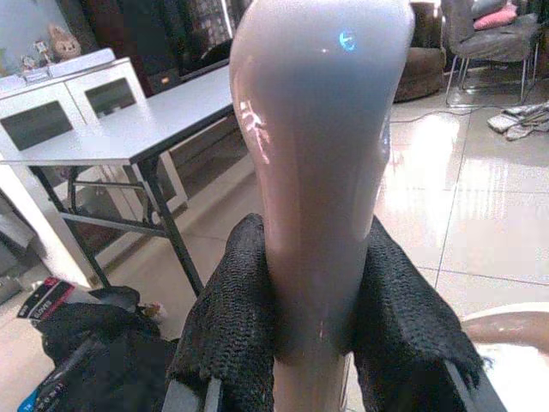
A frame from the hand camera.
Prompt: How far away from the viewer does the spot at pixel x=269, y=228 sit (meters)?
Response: 0.064 m

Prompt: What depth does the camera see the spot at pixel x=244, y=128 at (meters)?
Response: 0.063 m

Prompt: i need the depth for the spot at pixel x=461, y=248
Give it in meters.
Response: 1.140 m

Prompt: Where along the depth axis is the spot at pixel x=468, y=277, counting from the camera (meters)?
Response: 1.032 m

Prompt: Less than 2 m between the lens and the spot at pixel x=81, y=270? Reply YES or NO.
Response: YES

